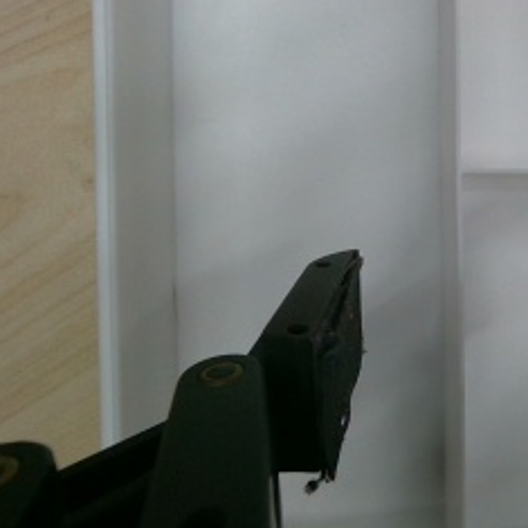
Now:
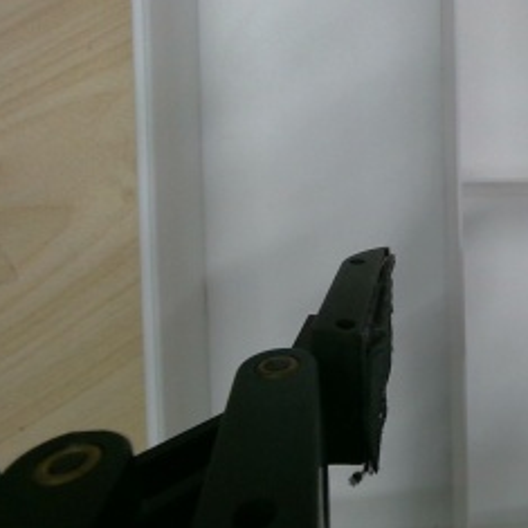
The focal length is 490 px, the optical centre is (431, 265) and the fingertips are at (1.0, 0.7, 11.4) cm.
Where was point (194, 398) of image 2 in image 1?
[157, 405]
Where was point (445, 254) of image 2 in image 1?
[441, 250]
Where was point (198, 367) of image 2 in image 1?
[165, 372]
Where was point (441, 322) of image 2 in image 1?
[437, 323]
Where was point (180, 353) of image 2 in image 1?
[143, 358]
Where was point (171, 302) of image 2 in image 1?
[132, 305]
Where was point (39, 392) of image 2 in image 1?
out of view
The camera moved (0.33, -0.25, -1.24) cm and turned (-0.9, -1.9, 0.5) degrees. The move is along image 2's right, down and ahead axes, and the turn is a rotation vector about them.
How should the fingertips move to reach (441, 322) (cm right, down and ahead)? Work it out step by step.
In image 1: (437, 323)
Lens distortion: small
Without the rotation = (437, 323) rotated by (0.9, 1.9, -0.5) degrees = (454, 315)
Parallax in x = 454 − 441 = 13 px
Pixels from centre = 454 − 431 = 23 px
Depth = (focal length × move right − pixels from centre × move ahead) ÷ parallax = (490 × 0.33 − 23 × (-1.24)) ÷ 13 = (161.7 − (-28.52)) ÷ 13 = 190.22 ÷ 13 = 14.6 cm
Right of the camera = (x − centre x) × depth ÷ focal length = (441 − 431) × 14.6 ÷ 490 = 0.3 cm
Down from the camera = (y − centre y) × depth ÷ focal length = (322 − 265) × 14.6 ÷ 490 = 1.7 cm
Offset = (right, down, depth) − fingertips = (0.3, 1.7, 14.6) − (1.0, 0.7, 11.4) = (-0.7, 1.0, 3.2) cm
Would closing now pinch that exact spot? no
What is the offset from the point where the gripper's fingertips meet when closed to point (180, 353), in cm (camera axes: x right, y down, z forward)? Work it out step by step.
In image 1: (143, 358)
Lens distortion: small
Without the rotation = (143, 358) rotated by (0.9, 1.9, -0.5) degrees = (166, 351)
Parallax in x = 166 − 180 = -14 px
Pixels from centre = 166 − 431 = -265 px
Depth = (focal length × move right − pixels from centre × move ahead) ÷ parallax = (490 × 0.33 − (-265) × (-1.24)) ÷ (-14) = (161.7 − 328.6) ÷ (-14) = -166.9 ÷ (-14) = 11.9 cm
Right of the camera = (x − centre x) × depth ÷ focal length = (180 − 431) × 11.9 ÷ 490 = -6.1 cm
Down from the camera = (y − centre y) × depth ÷ focal length = (353 − 265) × 11.9 ÷ 490 = 2.1 cm
Offset = (right, down, depth) − fingertips = (-6.1, 2.1, 11.9) − (1.0, 0.7, 11.4) = (-7.1, 1.4, 0.5) cm
Would closing now pinch that exact spot? no
